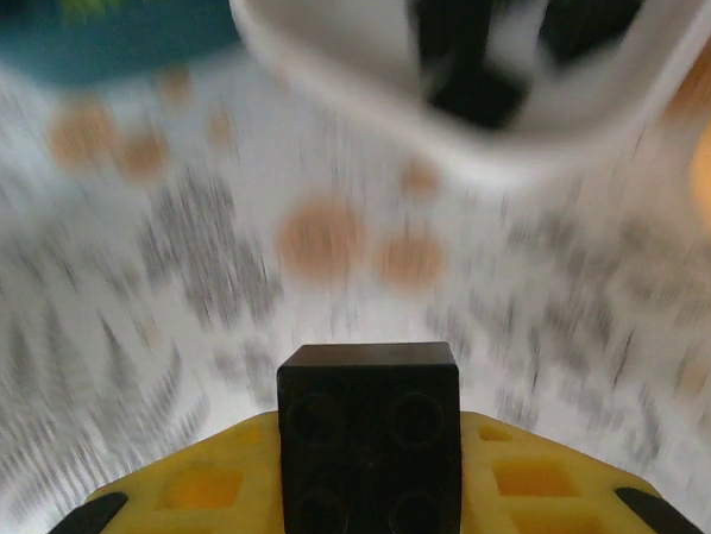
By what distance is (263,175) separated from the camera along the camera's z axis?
0.23 m

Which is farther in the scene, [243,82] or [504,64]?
[243,82]

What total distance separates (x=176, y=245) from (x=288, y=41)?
109mm

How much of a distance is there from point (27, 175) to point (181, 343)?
0.431ft

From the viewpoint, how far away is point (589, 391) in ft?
0.60

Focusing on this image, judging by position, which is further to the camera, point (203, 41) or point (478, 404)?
point (203, 41)

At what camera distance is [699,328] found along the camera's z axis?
180mm

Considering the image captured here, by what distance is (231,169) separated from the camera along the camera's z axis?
0.23 metres

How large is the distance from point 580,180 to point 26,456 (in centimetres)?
28.5

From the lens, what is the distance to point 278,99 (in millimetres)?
230

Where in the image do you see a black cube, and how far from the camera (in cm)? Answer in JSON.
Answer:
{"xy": [369, 429], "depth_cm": 7.2}

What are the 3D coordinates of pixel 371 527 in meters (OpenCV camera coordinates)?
(0.002, 0.040, 0.071)

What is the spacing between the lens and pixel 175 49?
0.693 feet

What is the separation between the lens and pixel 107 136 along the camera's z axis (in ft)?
0.80

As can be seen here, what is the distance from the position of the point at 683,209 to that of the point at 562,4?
97 mm

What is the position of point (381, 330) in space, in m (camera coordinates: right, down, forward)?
(0.011, 0.027, 0.202)

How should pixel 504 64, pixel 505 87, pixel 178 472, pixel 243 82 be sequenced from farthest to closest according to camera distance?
pixel 243 82 > pixel 504 64 > pixel 505 87 > pixel 178 472

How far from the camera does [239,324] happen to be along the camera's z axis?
21.4 cm
